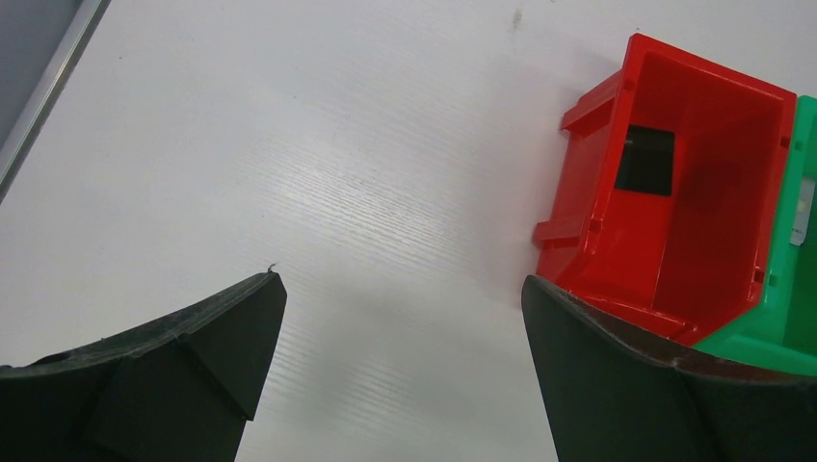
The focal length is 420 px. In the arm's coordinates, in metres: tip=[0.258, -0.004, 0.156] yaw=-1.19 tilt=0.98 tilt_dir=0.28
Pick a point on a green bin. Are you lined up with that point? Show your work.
Green bin: at (755, 344)
Going straight down, the gripper lands at: (381, 276)
Gap right in the image: about 0.257 m
Gap up in the image: about -0.047 m
Image right, in the arm's axes = (cos(yaw), sin(yaw)) = (cos(-1.19), sin(-1.19)) = (0.372, -0.928)
Image up, in the arm's axes = (-sin(yaw), cos(yaw)) = (0.928, 0.372)
Move = gap right * image right + gap up * image up = 0.257 * (0.372, -0.928) + (-0.047) * (0.928, 0.372) = (0.052, -0.256) m
Target = tip + move = (0.258, -0.004) + (0.052, -0.256) = (0.310, -0.260) m
Length of the move = sqrt(0.052^2 + (-0.256)^2) = 0.261 m
Lined up (within 0.02 m)? 0.261 >= 0.02, so no
